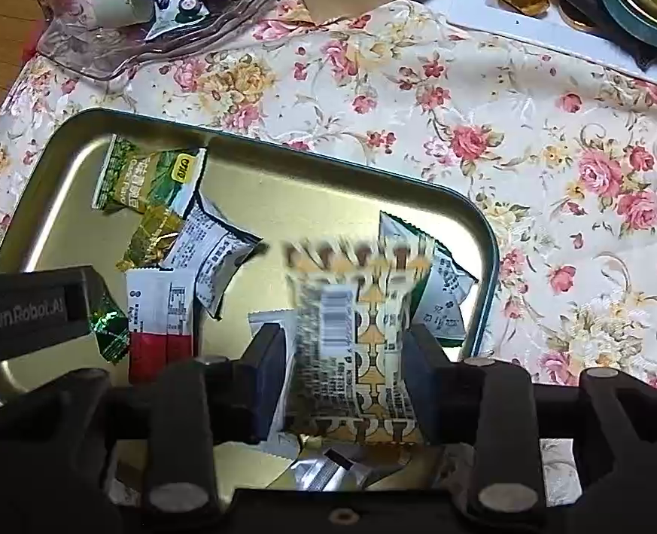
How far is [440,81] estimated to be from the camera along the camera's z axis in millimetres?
314

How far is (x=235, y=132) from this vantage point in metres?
0.351

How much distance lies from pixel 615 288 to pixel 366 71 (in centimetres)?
19.3

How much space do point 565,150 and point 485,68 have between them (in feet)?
0.221

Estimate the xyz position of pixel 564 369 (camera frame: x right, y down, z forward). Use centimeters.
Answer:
(12.3, 5.7, 27.5)

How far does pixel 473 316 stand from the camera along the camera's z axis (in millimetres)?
286

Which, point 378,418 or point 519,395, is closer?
point 519,395

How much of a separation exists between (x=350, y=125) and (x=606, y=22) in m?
0.172

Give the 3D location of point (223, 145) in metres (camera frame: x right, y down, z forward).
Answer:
(-0.066, -0.074, 0.337)

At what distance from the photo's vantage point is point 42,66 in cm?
39.0

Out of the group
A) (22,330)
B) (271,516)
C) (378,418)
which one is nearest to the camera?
(271,516)

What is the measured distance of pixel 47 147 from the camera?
348 millimetres

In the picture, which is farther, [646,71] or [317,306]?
[646,71]

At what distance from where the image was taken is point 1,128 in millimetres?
388

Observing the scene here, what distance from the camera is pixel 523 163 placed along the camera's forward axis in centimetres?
30.5

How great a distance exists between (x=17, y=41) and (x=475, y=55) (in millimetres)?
927

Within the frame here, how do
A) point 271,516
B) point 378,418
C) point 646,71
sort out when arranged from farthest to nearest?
point 646,71 > point 378,418 > point 271,516

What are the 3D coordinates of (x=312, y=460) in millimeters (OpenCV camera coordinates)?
(-9, 101, 279)

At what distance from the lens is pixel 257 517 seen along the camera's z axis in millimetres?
59

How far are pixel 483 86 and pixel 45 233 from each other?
0.309 m

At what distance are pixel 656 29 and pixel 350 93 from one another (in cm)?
18.8

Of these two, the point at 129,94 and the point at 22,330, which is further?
the point at 129,94

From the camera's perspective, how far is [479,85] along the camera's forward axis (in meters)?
0.309
